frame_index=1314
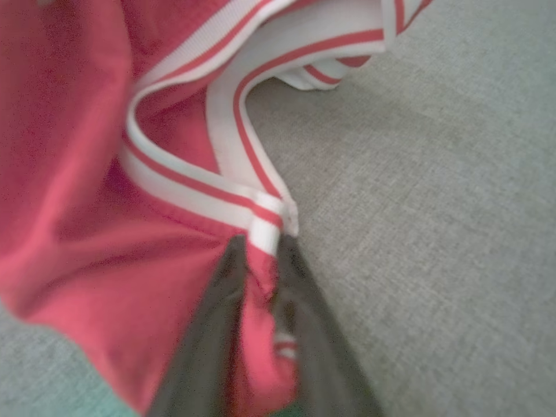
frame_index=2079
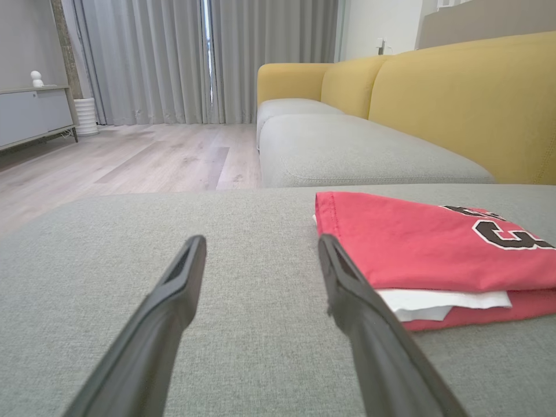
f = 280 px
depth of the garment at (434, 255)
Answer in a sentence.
The garment at (434, 255) has a depth from the camera of 245 millimeters.
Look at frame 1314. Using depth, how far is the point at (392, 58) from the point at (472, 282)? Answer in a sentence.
A string stretched from the point at (392, 58) to the point at (472, 282) would measure 126 millimeters.
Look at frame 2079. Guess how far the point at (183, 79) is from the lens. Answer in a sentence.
The camera is separated from the point at (183, 79) by 3412 millimeters.
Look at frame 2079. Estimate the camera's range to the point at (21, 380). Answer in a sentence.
The z-distance from the camera to the point at (21, 380) is 162 millimeters.
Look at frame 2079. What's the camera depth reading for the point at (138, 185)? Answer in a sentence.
The distance between the lens and the point at (138, 185) is 1546 millimeters.
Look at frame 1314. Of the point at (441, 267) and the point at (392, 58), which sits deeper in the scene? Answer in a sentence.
Between the point at (441, 267) and the point at (392, 58), the one lying at greater depth is the point at (392, 58).
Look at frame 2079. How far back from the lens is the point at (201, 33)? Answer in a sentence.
The point at (201, 33) appears at a camera distance of 3244 millimeters.
